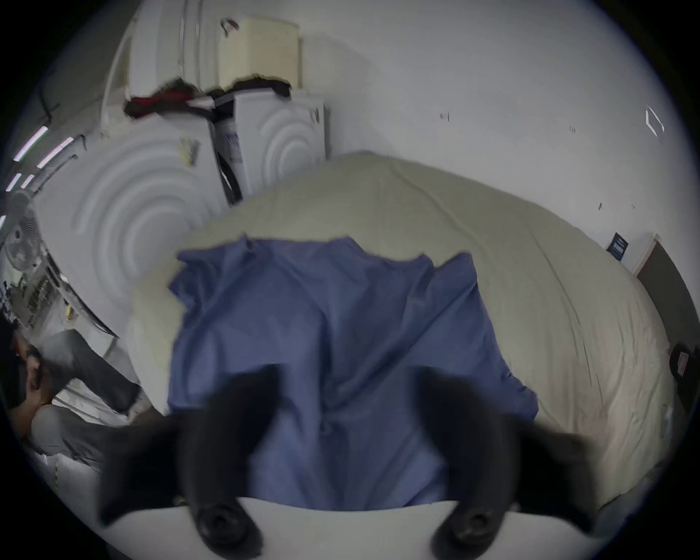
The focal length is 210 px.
(1) Depth comparison between the point at 443,234 and the shirt @ 330,310: which is farther?
Solution: The point at 443,234.
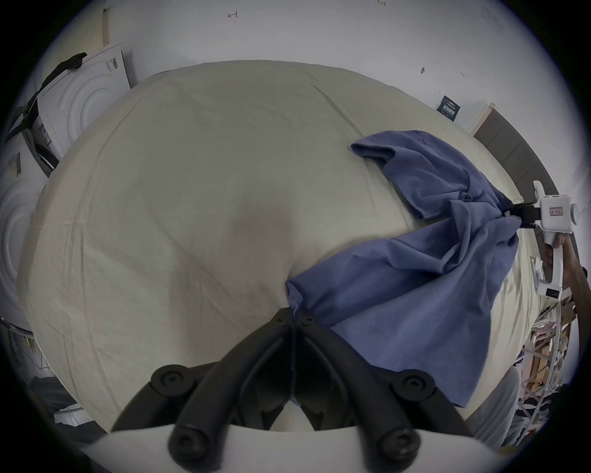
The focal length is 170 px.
(2) Depth comparison between the point at 311,144 and the point at 257,276: which is farther?
Solution: The point at 311,144.
